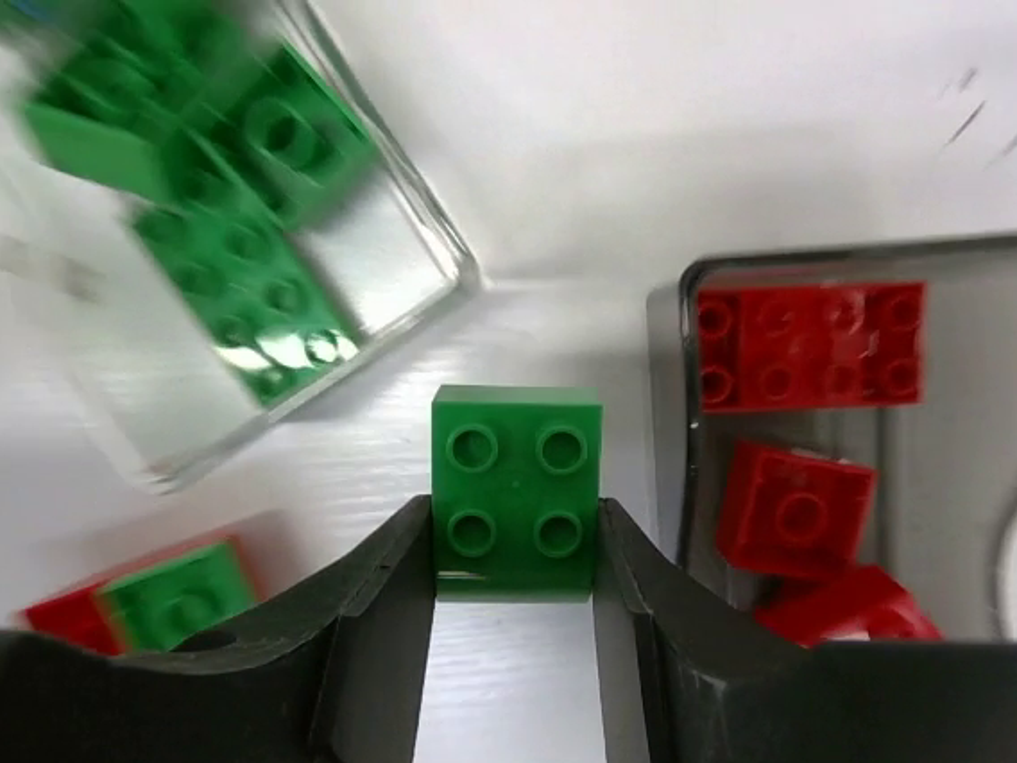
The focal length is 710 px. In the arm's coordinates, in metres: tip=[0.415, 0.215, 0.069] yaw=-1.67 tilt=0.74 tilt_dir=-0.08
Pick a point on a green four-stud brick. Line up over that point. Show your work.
Green four-stud brick: at (516, 470)
Spot straight below the gripper: (514, 515)
Error right in the picture ~ 0.002 m
Error up in the picture ~ 0.013 m
Picture right, in the arm's axes = (cos(yaw), sin(yaw)) = (cos(-1.67), sin(-1.67)) = (-0.099, -0.995)
Picture up, in the arm's axes = (-sin(yaw), cos(yaw)) = (0.995, -0.099)
Move = error right * picture right + error up * picture up = 0.002 * (-0.099, -0.995) + 0.013 * (0.995, -0.099) = (0.013, -0.003) m
Target = tip + move = (0.415, 0.215) + (0.013, -0.003) = (0.428, 0.212) m
Distance to move = sqrt(0.013**2 + (-0.003)**2) = 0.013 m
Lined up to begin with (within 0.02 m)? 0.013 < 0.02, so yes
